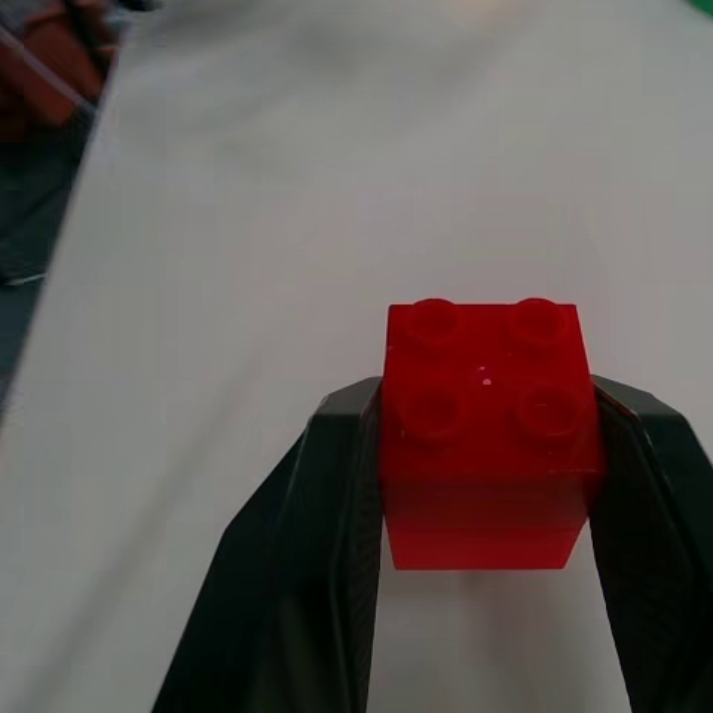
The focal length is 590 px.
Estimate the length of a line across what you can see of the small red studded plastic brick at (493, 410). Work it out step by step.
True size ≈ 4.5 cm
Endpoints: (493, 303), (493, 569)
Size in the image = 569 - 303 = 266 px
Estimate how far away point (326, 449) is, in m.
0.07
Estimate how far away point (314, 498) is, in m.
0.06
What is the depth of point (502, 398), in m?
0.08
